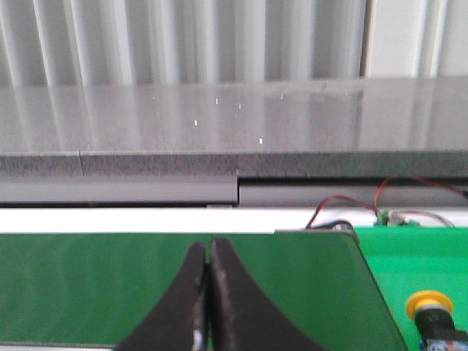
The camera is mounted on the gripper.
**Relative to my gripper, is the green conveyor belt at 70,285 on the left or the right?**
left

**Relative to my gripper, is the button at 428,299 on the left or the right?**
right

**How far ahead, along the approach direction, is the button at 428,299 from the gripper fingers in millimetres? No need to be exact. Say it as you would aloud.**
one hundred ninety-three millimetres

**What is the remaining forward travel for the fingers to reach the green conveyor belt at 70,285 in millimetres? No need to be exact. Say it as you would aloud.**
one hundred seventy-eight millimetres

